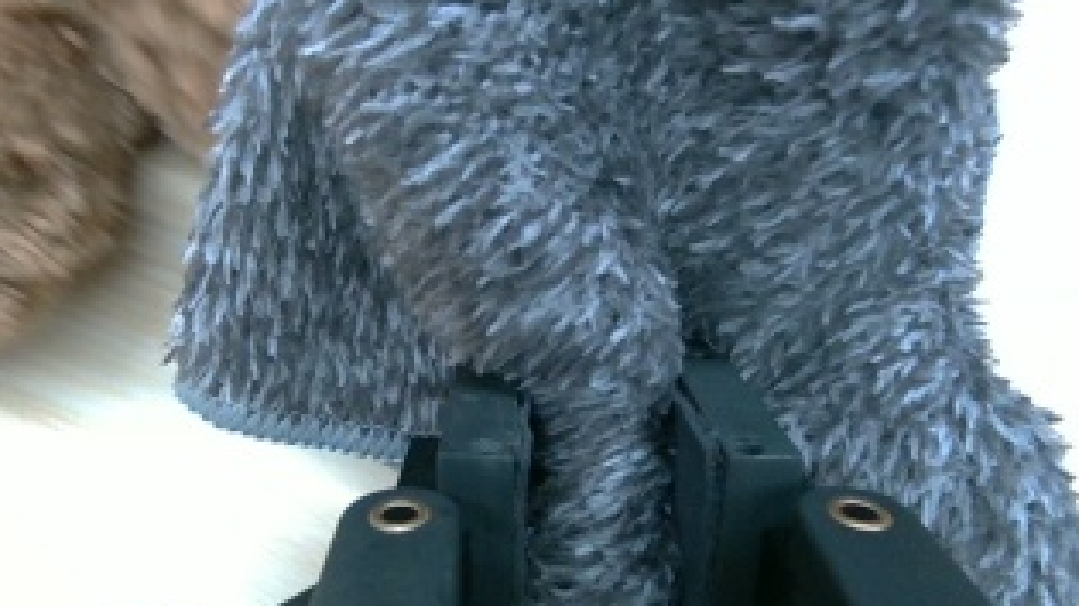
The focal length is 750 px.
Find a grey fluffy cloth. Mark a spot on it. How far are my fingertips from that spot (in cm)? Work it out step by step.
Where the fingertips would meet: at (578, 392), depth ~ 11.2 cm
Grey fluffy cloth: at (594, 152), depth ~ 8.4 cm
Ahead = object depth - fingertip depth = 8.4 - 11.2 = -2.8 cm
Right of the fingertips ~ 0.0 cm
Down from the fingertips ~ -2.9 cm
Straight-line distance = sqrt(ahead**2 + right**2 + down**2) = sqrt((-2.8)**2 + 0.0**2 + (-2.9)**2) = 4.0 cm
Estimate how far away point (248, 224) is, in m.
0.087
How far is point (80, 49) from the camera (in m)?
0.131
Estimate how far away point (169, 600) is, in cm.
14.0
